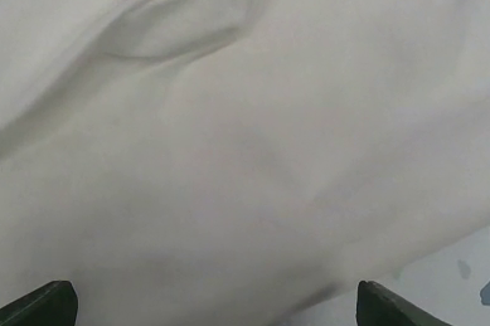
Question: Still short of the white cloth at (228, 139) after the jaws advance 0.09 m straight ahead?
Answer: No.

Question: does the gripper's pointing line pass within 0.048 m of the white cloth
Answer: Yes.

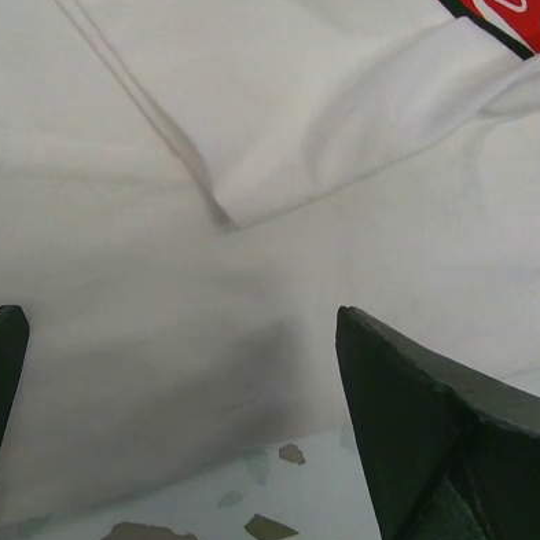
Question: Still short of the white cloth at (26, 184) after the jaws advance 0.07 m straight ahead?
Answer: No.

